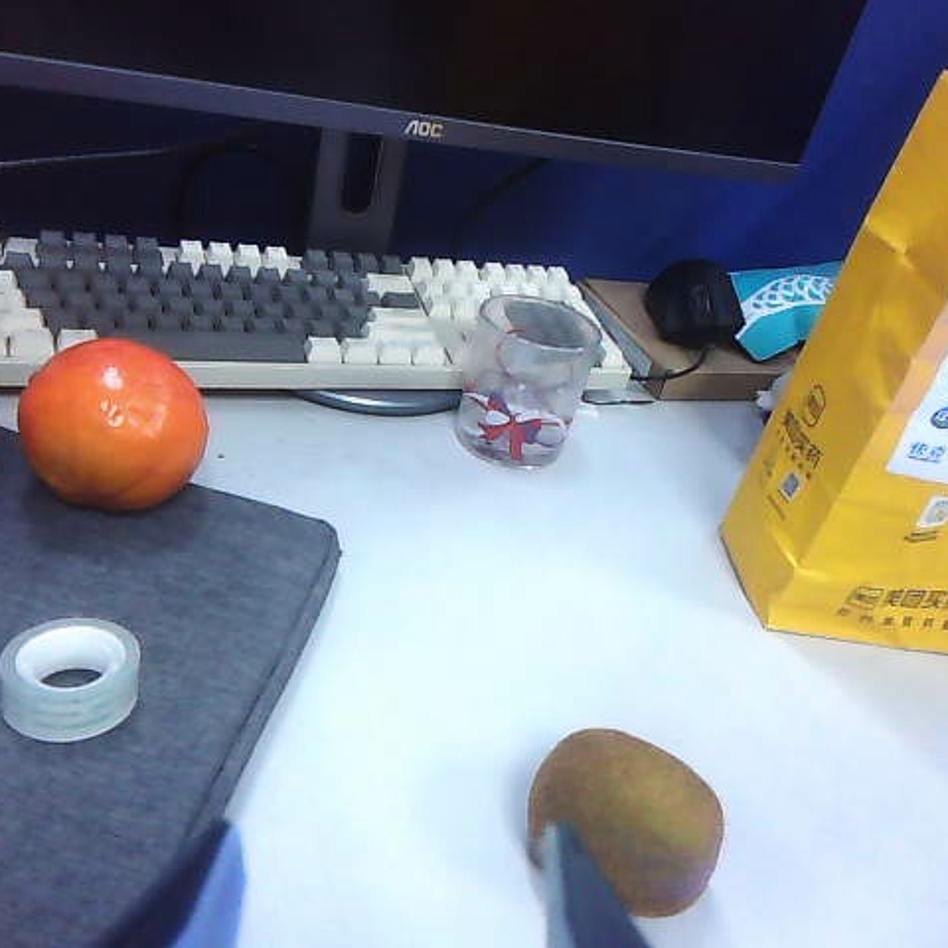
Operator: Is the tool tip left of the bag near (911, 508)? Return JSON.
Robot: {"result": true}
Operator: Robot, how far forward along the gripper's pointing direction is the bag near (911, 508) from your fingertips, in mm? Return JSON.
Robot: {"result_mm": 321}
